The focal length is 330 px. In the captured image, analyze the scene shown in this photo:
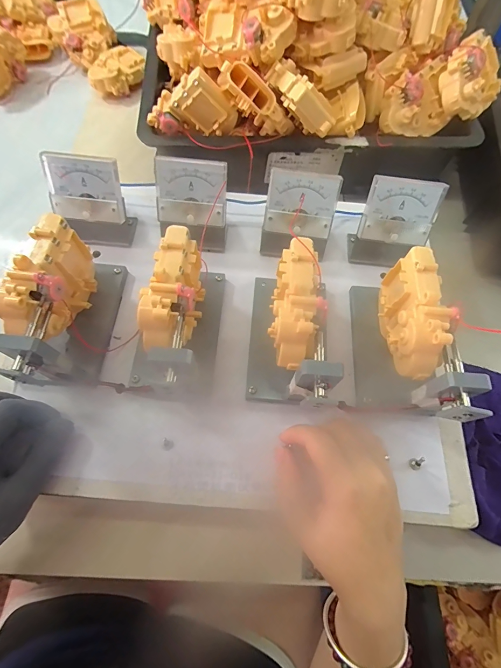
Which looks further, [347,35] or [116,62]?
[116,62]

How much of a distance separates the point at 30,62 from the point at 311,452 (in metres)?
0.734

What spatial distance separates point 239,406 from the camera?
28.6 centimetres

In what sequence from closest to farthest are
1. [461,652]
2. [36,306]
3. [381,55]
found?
[36,306] → [381,55] → [461,652]

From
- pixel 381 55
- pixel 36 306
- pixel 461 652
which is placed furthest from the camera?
pixel 461 652

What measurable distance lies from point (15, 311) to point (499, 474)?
425mm

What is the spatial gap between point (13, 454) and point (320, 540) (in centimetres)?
22.2

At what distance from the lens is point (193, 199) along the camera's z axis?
0.312m

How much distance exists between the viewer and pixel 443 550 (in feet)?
1.015

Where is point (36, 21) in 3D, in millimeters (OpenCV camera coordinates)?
(-357, -520, 557)

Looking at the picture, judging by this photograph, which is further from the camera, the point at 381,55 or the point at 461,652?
the point at 461,652

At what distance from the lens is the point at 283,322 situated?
0.776 ft

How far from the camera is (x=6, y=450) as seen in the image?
0.237m

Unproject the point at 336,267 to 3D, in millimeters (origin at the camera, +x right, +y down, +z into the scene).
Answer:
(90, -69, 349)

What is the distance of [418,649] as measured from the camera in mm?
391

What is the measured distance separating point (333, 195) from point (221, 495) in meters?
0.273

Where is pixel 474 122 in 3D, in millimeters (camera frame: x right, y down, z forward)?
(274, -258, 409)

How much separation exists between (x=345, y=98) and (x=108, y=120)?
14.63 inches

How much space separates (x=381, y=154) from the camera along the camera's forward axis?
0.439m

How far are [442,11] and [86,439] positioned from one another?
56.7 cm

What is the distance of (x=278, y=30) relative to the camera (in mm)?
333

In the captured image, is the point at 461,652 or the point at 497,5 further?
the point at 461,652

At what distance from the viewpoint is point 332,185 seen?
11.77 inches
